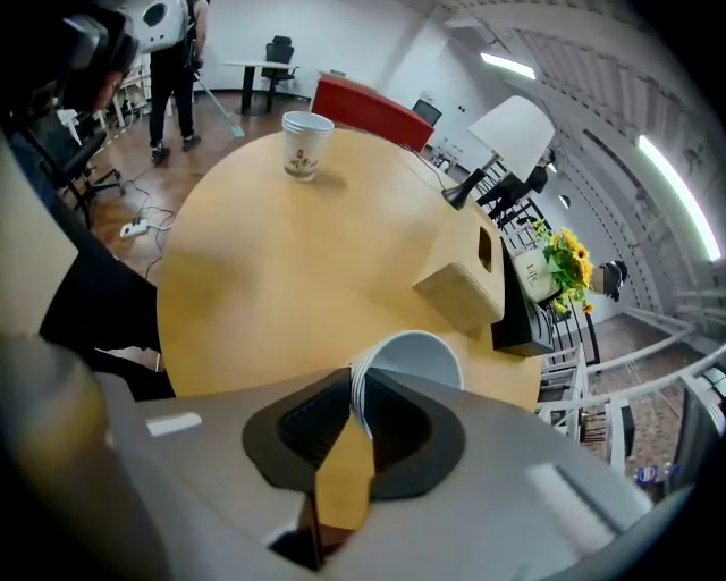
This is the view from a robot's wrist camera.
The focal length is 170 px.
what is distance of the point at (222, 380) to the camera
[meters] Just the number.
0.114

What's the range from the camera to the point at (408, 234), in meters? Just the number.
0.289

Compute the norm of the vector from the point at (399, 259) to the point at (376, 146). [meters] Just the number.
0.389

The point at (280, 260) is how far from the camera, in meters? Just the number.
0.179

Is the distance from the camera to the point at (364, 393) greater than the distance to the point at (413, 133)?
Nope.

